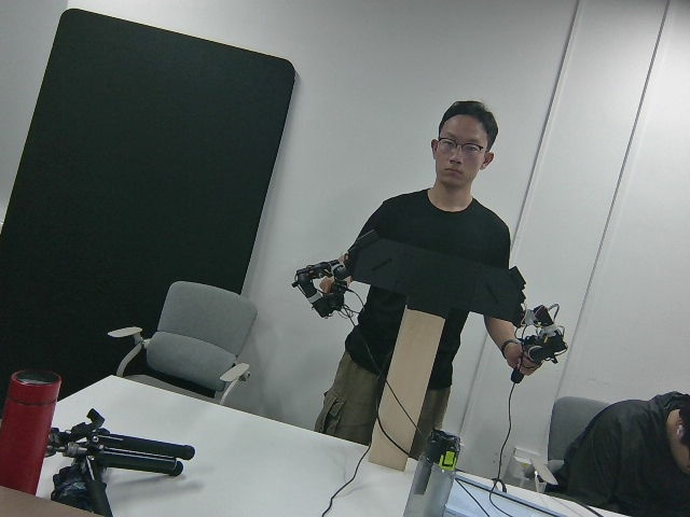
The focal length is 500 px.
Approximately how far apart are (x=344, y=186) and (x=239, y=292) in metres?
0.73

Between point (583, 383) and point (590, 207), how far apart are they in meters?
0.89

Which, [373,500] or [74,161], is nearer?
[373,500]

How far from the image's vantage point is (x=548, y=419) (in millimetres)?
2550

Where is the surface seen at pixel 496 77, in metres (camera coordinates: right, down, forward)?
(0.743, -0.910, 2.471)

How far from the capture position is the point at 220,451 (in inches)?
43.61

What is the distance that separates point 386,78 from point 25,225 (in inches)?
74.38

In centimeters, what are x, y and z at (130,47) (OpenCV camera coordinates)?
(-103.1, -102.6, 240.2)

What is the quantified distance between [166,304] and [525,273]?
1.74 meters

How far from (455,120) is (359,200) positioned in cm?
107.4

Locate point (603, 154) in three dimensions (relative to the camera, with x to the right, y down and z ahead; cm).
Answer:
(126.4, -52.5, 245.9)

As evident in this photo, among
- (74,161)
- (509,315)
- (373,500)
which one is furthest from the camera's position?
(74,161)

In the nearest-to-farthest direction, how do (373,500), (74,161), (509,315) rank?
(373,500) < (509,315) < (74,161)

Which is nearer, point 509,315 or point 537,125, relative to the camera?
point 509,315

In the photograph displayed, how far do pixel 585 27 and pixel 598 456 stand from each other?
199.7 centimetres

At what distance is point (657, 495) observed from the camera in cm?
155.3

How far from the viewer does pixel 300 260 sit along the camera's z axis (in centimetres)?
255.0

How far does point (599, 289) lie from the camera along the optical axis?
249.5 centimetres

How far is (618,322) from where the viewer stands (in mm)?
2503

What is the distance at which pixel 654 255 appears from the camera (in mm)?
2481

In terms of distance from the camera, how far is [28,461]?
2.328ft

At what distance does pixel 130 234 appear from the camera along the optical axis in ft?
7.89
